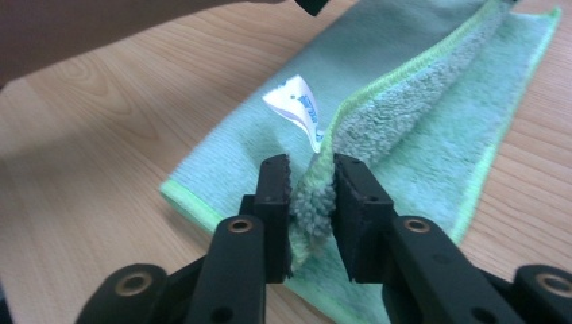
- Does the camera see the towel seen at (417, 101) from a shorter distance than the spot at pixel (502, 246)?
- no
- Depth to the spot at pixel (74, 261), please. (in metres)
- 0.139 metres
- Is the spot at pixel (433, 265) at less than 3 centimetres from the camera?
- no
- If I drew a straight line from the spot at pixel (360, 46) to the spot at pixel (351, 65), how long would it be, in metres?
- 0.022 metres
